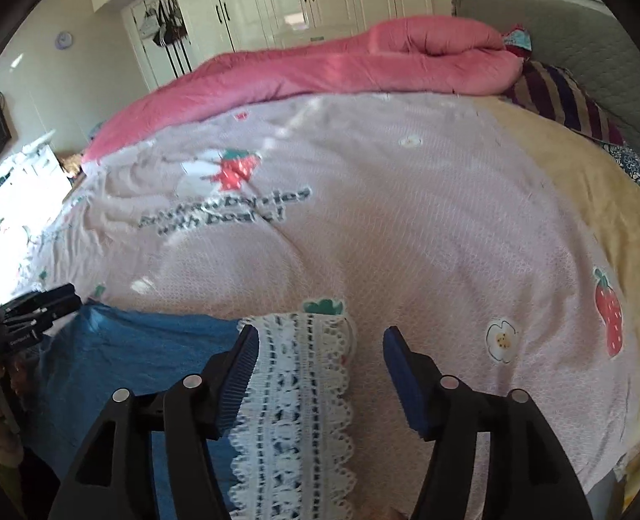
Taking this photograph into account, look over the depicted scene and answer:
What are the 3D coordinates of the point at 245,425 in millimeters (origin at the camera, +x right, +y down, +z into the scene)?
(-44, 95, 123)

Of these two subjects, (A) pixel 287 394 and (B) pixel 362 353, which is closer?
(A) pixel 287 394

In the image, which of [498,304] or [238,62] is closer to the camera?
[498,304]

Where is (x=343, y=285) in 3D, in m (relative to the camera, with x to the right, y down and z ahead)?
(0.017, 0.019, 0.193)

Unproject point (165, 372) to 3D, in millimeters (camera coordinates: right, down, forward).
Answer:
(-118, 85, 158)

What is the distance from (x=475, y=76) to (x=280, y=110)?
22.64 inches

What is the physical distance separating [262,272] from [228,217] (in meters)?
0.101

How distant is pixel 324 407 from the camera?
121 millimetres

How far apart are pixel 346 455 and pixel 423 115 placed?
467 millimetres

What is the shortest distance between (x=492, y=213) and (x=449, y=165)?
8.5 centimetres

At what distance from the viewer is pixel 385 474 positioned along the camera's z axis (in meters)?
0.103

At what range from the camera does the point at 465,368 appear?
0.436 ft

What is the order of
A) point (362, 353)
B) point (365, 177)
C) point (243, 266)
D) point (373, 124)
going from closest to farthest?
point (362, 353) < point (243, 266) < point (365, 177) < point (373, 124)

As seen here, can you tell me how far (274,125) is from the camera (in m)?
0.415

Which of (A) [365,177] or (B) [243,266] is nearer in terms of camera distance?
(B) [243,266]

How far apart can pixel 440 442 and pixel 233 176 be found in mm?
359

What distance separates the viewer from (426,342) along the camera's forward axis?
15.0 cm

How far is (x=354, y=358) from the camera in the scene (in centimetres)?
15.3

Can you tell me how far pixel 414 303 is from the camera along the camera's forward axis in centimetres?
17.1

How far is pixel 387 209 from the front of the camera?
0.235 metres

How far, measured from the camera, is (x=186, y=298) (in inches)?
8.40

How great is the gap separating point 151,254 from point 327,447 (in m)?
0.281

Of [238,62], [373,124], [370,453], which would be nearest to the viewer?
[370,453]
